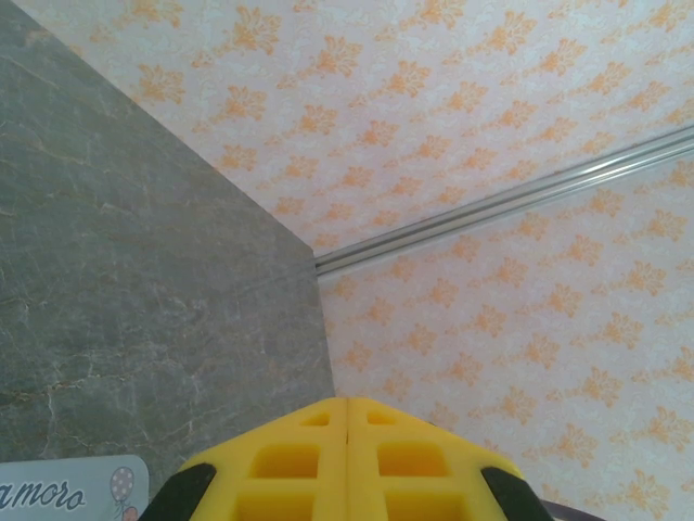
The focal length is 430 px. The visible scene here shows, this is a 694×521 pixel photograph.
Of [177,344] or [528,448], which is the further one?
[528,448]

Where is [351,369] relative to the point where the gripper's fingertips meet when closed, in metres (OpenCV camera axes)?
(0.018, 0.167, 0.702)

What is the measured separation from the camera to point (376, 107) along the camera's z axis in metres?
0.554

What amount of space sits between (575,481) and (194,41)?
0.746 meters

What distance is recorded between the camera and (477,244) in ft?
2.586

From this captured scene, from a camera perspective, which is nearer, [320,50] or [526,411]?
[320,50]

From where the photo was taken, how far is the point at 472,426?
26.90 inches

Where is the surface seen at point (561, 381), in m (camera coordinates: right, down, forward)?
(0.340, 0.186, 0.657)

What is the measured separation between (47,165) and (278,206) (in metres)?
0.389

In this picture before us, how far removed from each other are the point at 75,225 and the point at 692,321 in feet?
2.592

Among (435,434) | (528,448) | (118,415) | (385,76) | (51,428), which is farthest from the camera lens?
(528,448)

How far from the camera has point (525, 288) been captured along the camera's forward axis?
72.8cm

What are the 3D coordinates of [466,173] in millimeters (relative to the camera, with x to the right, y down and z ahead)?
(209, -147, 711)

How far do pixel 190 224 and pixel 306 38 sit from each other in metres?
0.243

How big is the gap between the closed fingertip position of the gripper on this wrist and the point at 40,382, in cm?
28.3

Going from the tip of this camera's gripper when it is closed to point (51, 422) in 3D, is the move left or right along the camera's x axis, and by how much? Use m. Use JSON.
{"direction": "left", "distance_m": 0.195}

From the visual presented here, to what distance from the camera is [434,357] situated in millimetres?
747

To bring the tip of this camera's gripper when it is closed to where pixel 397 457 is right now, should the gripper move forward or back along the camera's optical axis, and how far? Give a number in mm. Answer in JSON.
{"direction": "back", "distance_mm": 22}

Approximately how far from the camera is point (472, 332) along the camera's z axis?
736mm

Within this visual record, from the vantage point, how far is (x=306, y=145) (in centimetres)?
59.6

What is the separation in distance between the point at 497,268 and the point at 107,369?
0.632 meters

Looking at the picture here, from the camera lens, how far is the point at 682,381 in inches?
23.55

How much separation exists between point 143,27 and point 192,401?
1.199 feet

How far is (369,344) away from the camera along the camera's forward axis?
2.633ft

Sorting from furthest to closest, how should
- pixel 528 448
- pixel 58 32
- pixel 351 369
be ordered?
pixel 351 369 → pixel 528 448 → pixel 58 32

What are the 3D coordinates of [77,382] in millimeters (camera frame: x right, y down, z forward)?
(-192, 88, 308)

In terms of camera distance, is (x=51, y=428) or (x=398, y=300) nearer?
(x=51, y=428)
